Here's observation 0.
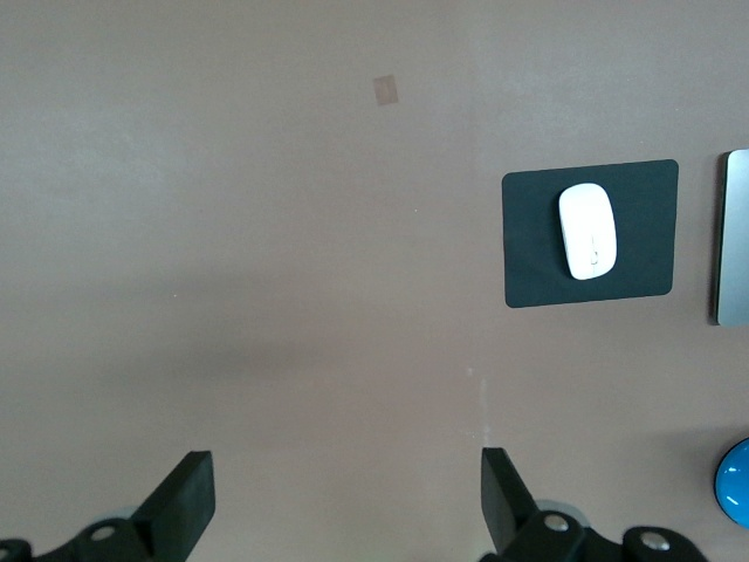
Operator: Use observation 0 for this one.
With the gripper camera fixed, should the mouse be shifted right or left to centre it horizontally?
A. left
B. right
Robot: A
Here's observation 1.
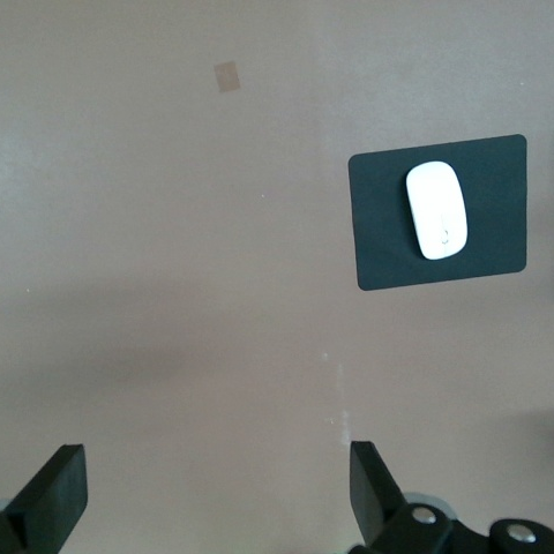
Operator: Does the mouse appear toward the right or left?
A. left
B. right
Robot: B
